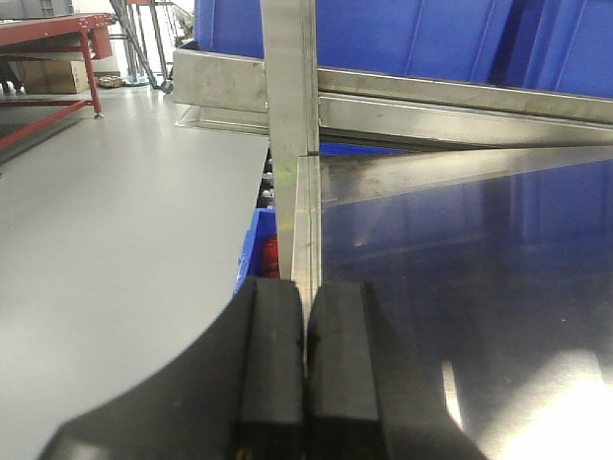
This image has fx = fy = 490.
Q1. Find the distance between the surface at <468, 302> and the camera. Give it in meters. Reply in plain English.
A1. In this image, the depth of the surface at <468, 302> is roughly 0.354 m.

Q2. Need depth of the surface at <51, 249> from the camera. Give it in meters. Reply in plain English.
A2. In this image, the depth of the surface at <51, 249> is roughly 1.610 m.

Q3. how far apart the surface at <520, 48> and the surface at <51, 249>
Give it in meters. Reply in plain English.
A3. In the real scene, the surface at <520, 48> and the surface at <51, 249> are separated by 1.499 m, point to point.

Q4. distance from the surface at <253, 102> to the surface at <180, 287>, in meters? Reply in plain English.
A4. The real-world distance between the surface at <253, 102> and the surface at <180, 287> is approximately 0.852 m.

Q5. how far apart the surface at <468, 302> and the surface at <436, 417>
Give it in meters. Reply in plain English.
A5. The straight-line distance between the surface at <468, 302> and the surface at <436, 417> is 0.299 m.

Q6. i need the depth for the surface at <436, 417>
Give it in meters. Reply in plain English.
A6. The distance between the lens and the surface at <436, 417> is 0.072 m.

